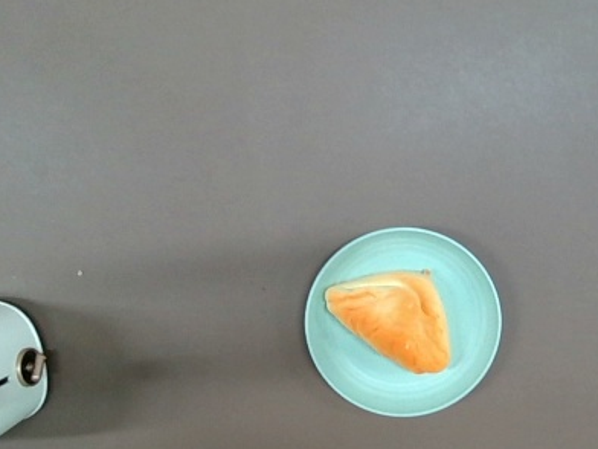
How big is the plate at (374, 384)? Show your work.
Physical size: about 20.1 cm
Edges: (305, 322), (501, 322)
Apparent size = 501 - 305 = 196 px
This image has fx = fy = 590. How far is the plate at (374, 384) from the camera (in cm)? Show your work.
Distance = focal length * physical size / apparent size = 590 * 20.1 / 196 = 60.5 cm
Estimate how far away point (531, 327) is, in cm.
62.3
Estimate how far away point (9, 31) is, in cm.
57.0
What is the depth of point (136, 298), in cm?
61.9
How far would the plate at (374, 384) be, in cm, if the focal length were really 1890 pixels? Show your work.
Distance = focal length * physical size / apparent size = 1890 * 20.1 / 196 = 193.8 cm
